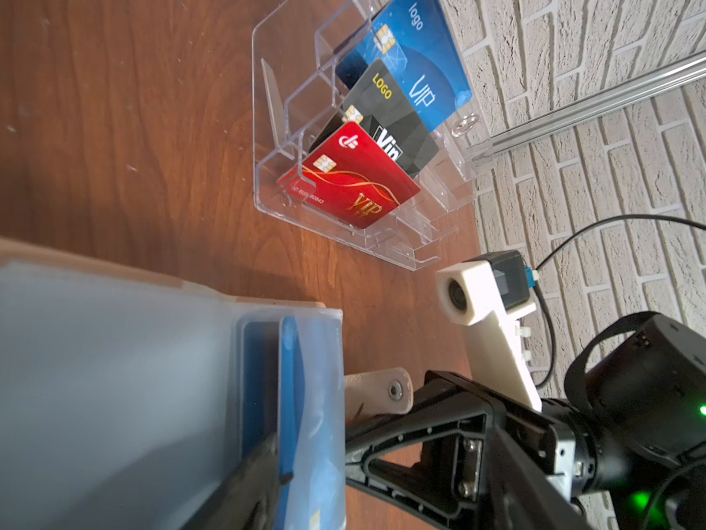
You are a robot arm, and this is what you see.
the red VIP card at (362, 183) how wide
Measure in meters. Probably around 0.054 m.
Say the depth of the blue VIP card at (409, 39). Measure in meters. Its depth is about 0.160 m.
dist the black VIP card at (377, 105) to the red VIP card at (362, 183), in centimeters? I get 4.2 cm.
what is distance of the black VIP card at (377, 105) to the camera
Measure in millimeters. Around 160 mm.
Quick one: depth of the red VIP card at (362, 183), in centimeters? Looks like 18.6 cm.
